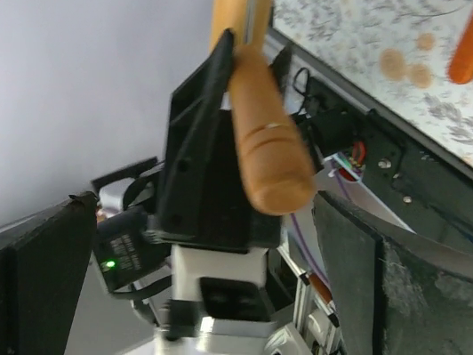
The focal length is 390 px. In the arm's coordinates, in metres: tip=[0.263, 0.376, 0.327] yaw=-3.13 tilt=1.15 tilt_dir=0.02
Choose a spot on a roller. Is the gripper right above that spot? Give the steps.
Roller: at (275, 163)
Spot straight below the gripper: (262, 171)
Gap right in the image ≈ 0.000 m
Gap up in the image ≈ 0.003 m
Image right, in the arm's axes = (cos(yaw), sin(yaw)) = (cos(-3.13), sin(-3.13)) = (-1.000, -0.012)
Image up, in the arm's axes = (-sin(yaw), cos(yaw)) = (0.012, -1.000)
Move = gap right × image right + gap up × image up = 0.000 × (-1.000, -0.012) + 0.003 × (0.012, -1.000) = (0.000, -0.003) m
New position = tip + move = (0.263, 0.376) + (0.000, -0.003) = (0.263, 0.373) m
Distance to move = √(0.000² + (-0.003)²) = 0.003 m
Lined up (within 0.02 m)? 0.003 < 0.02, so yes
